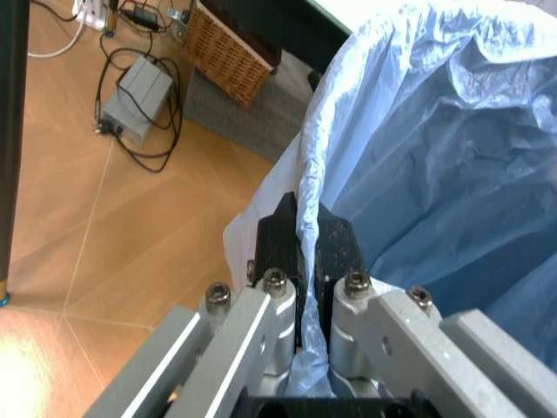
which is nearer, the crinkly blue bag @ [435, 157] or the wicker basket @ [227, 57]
The crinkly blue bag is closest.
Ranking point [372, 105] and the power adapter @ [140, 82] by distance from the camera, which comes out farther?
the power adapter @ [140, 82]
